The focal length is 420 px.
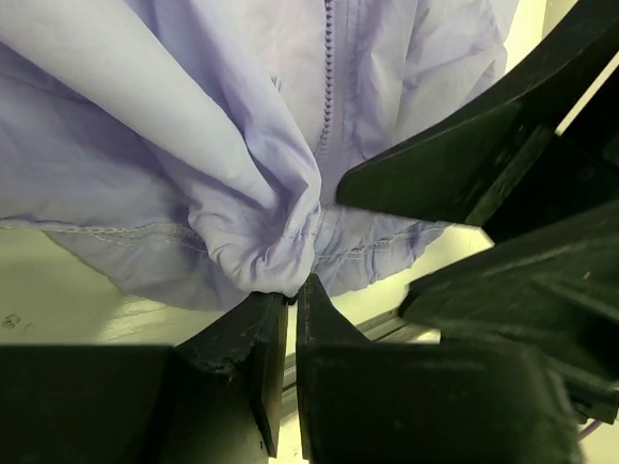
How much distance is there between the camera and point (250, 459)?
71 millimetres

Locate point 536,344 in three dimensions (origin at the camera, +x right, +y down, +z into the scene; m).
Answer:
(0.069, 0.034, 0.126)

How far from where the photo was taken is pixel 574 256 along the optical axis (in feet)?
0.35

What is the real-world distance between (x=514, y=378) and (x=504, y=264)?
79mm

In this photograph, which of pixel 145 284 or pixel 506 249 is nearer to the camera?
pixel 506 249

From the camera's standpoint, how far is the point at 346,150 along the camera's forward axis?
0.22m

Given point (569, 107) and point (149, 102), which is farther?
point (569, 107)

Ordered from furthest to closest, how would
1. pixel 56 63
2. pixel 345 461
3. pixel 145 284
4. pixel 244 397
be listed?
pixel 145 284, pixel 56 63, pixel 244 397, pixel 345 461

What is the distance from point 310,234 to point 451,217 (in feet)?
0.26

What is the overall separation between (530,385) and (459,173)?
0.14m

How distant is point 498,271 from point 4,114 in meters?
0.12

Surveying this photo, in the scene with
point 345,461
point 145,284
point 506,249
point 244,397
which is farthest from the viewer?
point 145,284

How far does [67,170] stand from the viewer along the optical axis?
10.8cm

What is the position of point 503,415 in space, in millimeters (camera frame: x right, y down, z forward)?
(14, 14, 31)

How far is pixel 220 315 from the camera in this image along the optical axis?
0.17m

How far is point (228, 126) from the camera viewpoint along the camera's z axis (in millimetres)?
115

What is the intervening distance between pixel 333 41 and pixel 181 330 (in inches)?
5.92

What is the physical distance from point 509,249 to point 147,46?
3.96 inches

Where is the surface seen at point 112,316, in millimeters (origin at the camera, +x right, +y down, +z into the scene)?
(-62, 27, 131)

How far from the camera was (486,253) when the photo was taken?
108 mm

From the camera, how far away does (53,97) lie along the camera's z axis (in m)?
0.10

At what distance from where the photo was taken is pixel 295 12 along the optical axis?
0.18 meters

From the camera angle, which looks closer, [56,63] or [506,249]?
[56,63]
